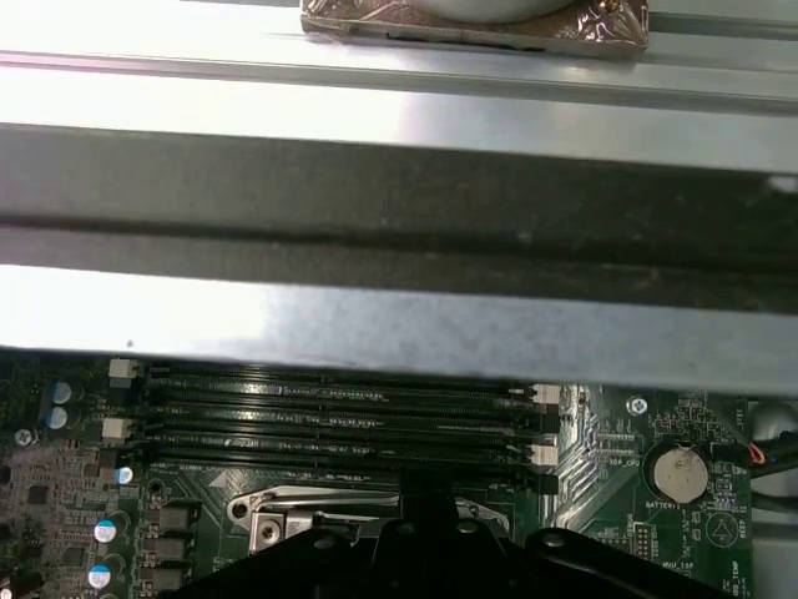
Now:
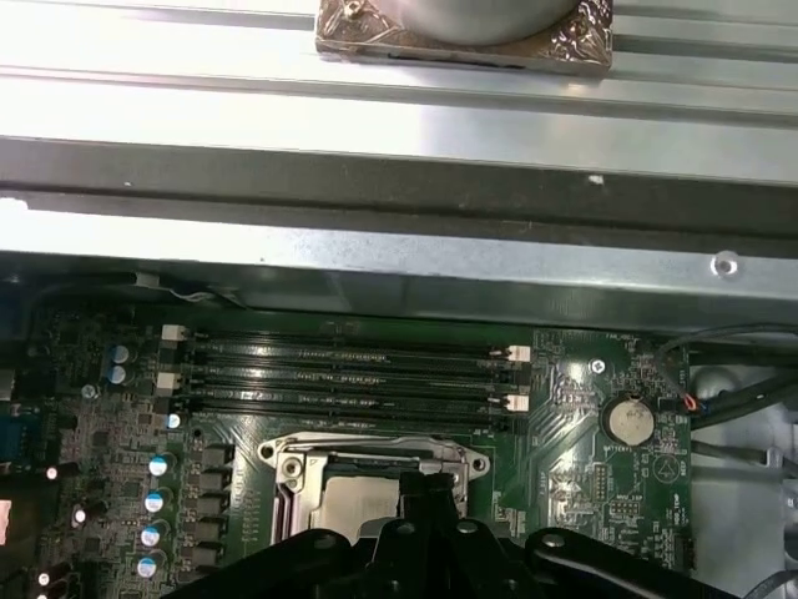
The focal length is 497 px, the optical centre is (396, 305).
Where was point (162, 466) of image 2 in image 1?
[110, 530]
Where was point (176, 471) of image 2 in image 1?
[129, 534]
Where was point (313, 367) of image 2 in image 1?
[296, 407]
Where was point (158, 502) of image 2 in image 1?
[105, 576]
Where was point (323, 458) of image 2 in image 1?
[307, 520]
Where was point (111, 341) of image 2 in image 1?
[53, 375]
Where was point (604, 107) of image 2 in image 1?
[637, 96]
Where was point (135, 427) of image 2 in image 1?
[80, 480]
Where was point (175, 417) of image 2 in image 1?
[126, 470]
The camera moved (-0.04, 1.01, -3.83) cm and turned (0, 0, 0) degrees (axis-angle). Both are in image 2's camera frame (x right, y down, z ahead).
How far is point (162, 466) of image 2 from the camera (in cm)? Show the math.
Match in image 1: (110, 530)
Lens distortion: small
Corrected for the turn = (110, 530) rotated by (0, 0, 0) degrees = (110, 530)
Parallax in y = 530 - 466 = 64 px
Pixels from centre = 530 - 305 = 225 px
Depth = (focal length * move down - pixels from centre * move ahead) / parallax = (497 * 1.01 - 225 * (-3.83)) / 64 = (501.97 - (-861.75)) / 64 = 1363.72 / 64 = 21.3 cm
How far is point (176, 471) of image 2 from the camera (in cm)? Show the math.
Match in image 1: (129, 534)
Lens distortion: small
Corrected for the turn = (129, 534) rotated by (0, 0, 0) degrees = (129, 534)
Parallax in y = 534 - 471 = 63 px
Pixels from centre = 534 - 305 = 229 px
Depth = (focal length * move down - pixels from centre * move ahead) / parallax = (497 * 1.01 - 229 * (-3.83)) / 63 = (501.97 - (-877.07)) / 63 = 1379.04 / 63 = 21.9 cm
